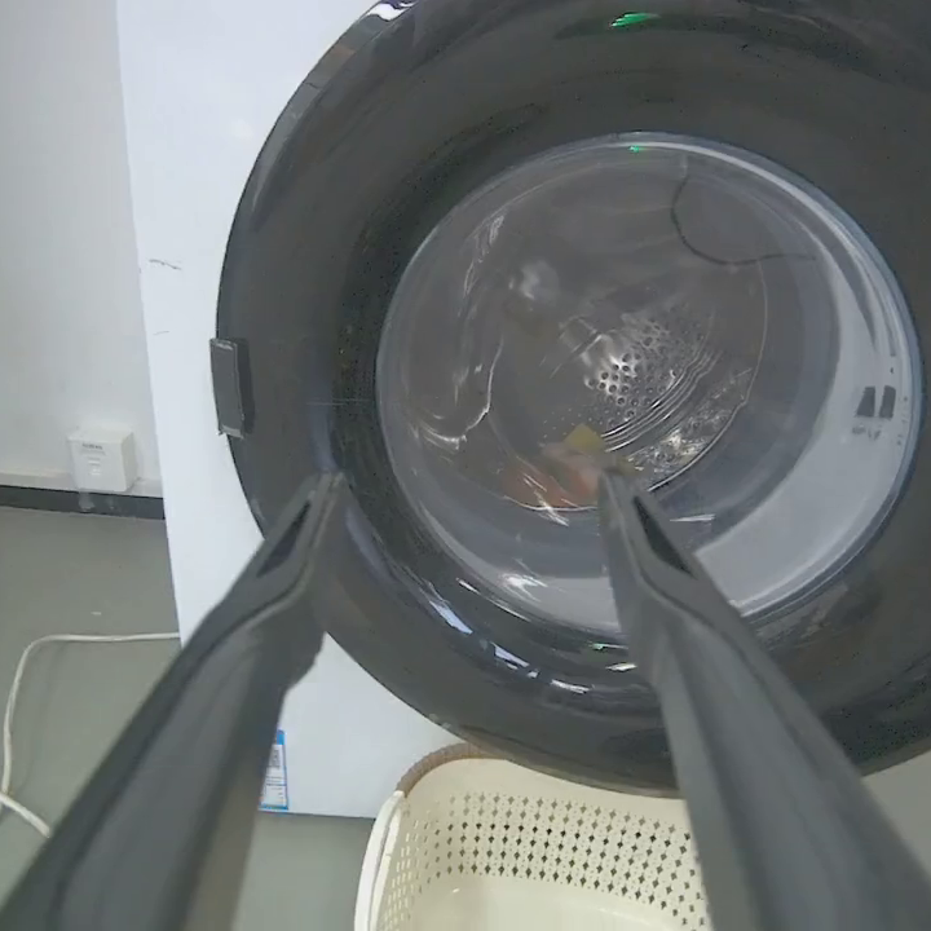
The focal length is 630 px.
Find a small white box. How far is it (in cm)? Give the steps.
Location: (102, 463)
Edge pixels: (102, 423), (102, 493)
Span in pixels = 493 - 423 = 70 px
True span ≈ 12.4 cm
Depth = focal length × true span / span in pixels = 630 × 12.4 / 70 = 111.6 cm
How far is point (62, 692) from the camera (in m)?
0.76
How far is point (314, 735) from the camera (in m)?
0.56
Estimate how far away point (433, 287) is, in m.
0.42
